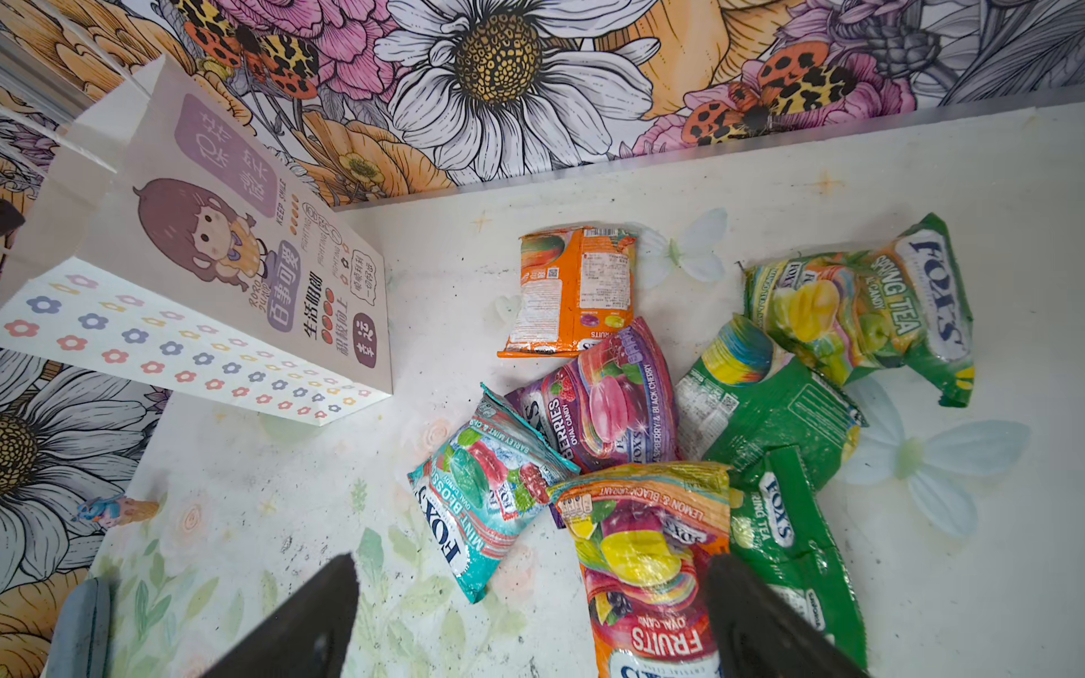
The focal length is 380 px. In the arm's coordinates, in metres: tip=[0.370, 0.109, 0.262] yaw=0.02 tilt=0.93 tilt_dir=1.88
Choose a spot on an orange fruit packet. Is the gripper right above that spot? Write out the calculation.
Orange fruit packet: at (578, 262)
Where the gripper would land: (624, 551)
Offset right in the image ≈ -0.028 m
Offset up in the image ≈ 0.247 m
Image right, in the arm's axes = (cos(yaw), sin(yaw)) = (cos(0.02), sin(0.02)) = (1.000, 0.020)
Image up, in the arm's axes = (-sin(yaw), cos(yaw)) = (-0.020, 1.000)
Move = offset right × image right + offset up × image up = -0.028 × (1.000, 0.020) + 0.247 × (-0.020, 1.000) = (-0.033, 0.246) m
Target = tip + move = (0.370, 0.109) + (-0.033, 0.246) = (0.337, 0.355) m
Length of the move = √((-0.033)² + 0.246²) = 0.248 m
Lined up (within 0.02 m)? 0.248 ≥ 0.02, so no
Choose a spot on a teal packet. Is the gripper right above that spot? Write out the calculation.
Teal packet: at (480, 486)
Where the gripper would land: (624, 551)
Offset right in the image ≈ -0.123 m
Offset up in the image ≈ 0.046 m
Image right, in the arm's axes = (cos(yaw), sin(yaw)) = (cos(0.02), sin(0.02)) = (1.000, 0.020)
Image up, in the arm's axes = (-sin(yaw), cos(yaw)) = (-0.020, 1.000)
Move = offset right × image right + offset up × image up = -0.123 × (1.000, 0.020) + 0.046 × (-0.020, 1.000) = (-0.124, 0.044) m
Target = tip + move = (0.370, 0.109) + (-0.124, 0.044) = (0.246, 0.153) m
Length of the move = √((-0.124)² + 0.044²) = 0.132 m
Lined up (within 0.02 m)? 0.132 ≥ 0.02, so no
